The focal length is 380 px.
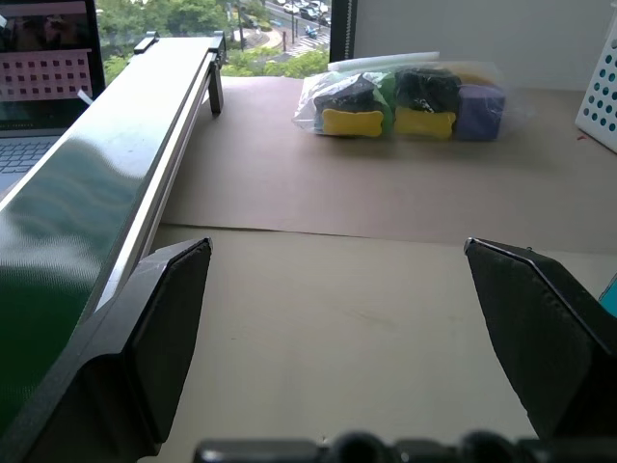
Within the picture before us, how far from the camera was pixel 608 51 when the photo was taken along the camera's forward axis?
1.329 feet

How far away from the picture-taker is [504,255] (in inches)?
3.40

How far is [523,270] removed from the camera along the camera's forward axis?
0.079m

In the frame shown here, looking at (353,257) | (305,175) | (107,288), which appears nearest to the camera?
(107,288)

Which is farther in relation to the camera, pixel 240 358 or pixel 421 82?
pixel 421 82

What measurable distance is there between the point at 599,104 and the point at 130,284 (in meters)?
0.532

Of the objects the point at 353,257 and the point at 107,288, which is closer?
the point at 107,288

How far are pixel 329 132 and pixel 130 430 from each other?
404mm

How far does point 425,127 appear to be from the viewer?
431mm

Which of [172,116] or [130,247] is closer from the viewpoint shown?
[130,247]

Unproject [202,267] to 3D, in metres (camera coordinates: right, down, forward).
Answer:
(-0.027, 0.009, 0.098)

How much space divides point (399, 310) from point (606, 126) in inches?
14.34

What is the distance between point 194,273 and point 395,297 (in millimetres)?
186

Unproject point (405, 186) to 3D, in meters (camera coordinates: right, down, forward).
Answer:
(0.093, -0.045, 0.365)

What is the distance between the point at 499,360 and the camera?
0.087 metres

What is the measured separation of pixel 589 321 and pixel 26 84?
599 millimetres

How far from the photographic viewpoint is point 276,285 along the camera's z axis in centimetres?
26.1

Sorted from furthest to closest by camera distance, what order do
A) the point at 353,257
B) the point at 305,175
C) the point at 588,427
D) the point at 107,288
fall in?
the point at 305,175 → the point at 353,257 → the point at 107,288 → the point at 588,427

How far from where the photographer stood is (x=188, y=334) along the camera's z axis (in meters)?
0.083

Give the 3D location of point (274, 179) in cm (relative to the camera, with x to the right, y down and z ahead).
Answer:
(-3.3, -5.2, 37.4)

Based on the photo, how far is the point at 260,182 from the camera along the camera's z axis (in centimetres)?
37.0

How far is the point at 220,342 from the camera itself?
8.69 inches

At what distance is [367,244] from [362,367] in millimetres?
110
